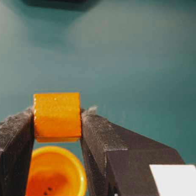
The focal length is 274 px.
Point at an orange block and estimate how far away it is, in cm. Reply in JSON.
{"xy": [56, 115], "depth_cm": 15.1}
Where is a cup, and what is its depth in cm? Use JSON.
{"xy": [55, 172], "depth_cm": 28.4}
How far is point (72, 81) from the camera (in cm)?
36.0
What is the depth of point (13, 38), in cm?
38.6
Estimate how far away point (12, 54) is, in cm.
37.1
